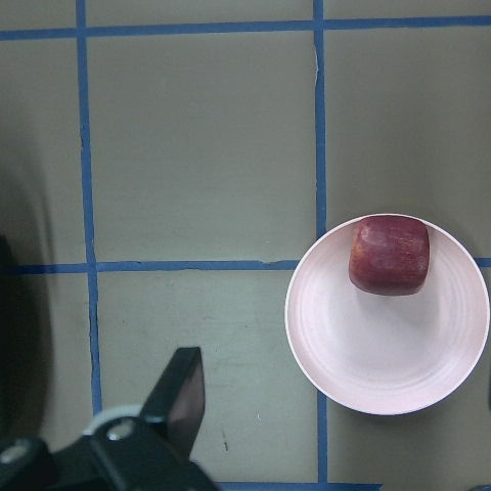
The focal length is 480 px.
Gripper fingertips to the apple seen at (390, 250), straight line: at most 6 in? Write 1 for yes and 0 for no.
0
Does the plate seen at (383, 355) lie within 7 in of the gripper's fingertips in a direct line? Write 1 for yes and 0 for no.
0
